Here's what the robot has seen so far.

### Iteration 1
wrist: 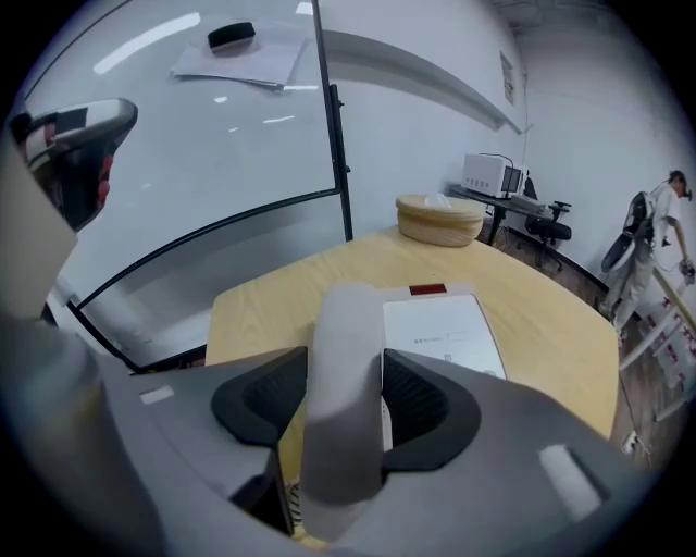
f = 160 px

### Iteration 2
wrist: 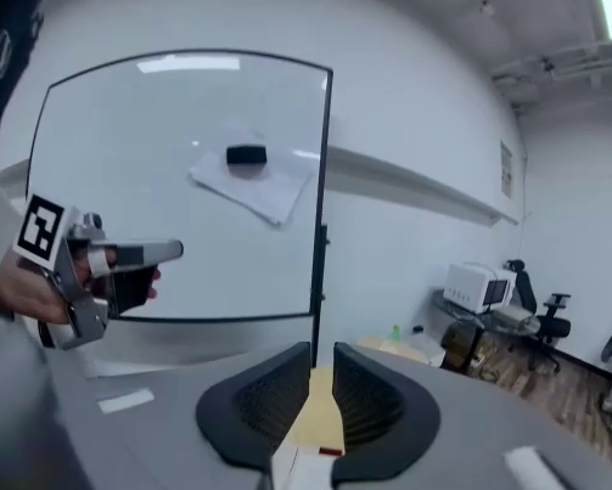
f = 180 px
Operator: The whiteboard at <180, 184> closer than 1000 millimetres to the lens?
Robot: yep
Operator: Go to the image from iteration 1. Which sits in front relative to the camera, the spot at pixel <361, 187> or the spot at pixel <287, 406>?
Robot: the spot at pixel <287, 406>
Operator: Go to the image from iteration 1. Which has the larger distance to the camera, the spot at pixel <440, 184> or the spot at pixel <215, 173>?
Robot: the spot at pixel <440, 184>
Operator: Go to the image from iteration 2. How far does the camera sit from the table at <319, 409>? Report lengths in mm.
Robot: 346 millimetres
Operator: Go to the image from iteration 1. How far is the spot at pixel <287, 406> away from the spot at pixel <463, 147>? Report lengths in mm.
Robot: 1779 millimetres
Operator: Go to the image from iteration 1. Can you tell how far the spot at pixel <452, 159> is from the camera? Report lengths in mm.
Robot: 1017 millimetres
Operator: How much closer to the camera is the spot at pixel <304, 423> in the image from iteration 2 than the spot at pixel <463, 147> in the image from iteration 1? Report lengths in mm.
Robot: 694 millimetres
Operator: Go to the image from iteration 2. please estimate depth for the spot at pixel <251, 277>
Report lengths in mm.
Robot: 569 millimetres
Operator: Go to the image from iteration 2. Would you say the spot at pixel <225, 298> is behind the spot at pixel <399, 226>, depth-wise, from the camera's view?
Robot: nope
